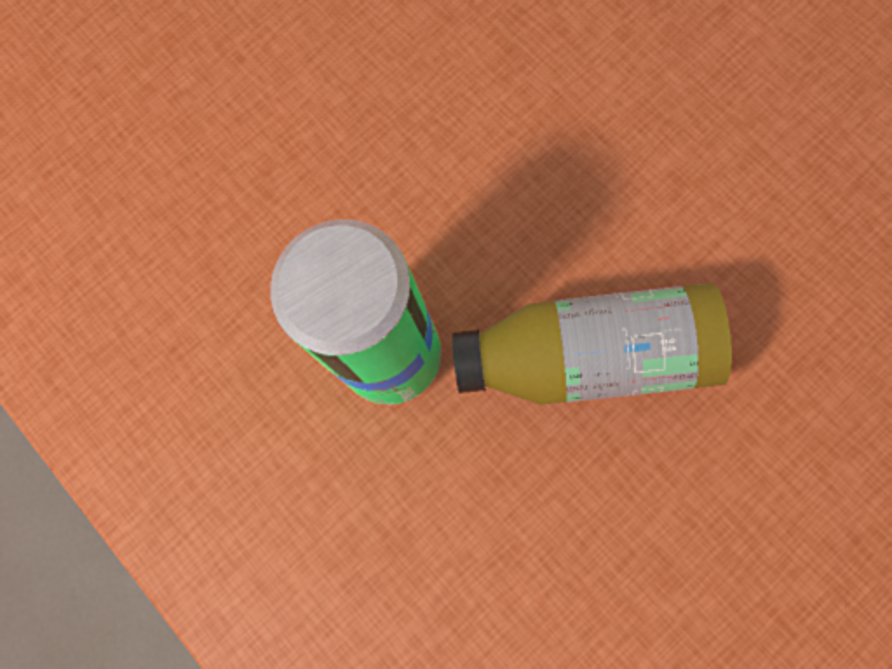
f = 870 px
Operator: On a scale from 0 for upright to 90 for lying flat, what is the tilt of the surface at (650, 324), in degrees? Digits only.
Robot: 84
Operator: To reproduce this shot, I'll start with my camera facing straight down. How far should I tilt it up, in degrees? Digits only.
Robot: 14
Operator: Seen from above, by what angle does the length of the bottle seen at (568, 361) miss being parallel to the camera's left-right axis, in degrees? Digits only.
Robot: 5
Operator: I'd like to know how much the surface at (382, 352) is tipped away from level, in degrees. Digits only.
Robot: 90
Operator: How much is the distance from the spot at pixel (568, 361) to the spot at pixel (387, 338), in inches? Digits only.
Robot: 4
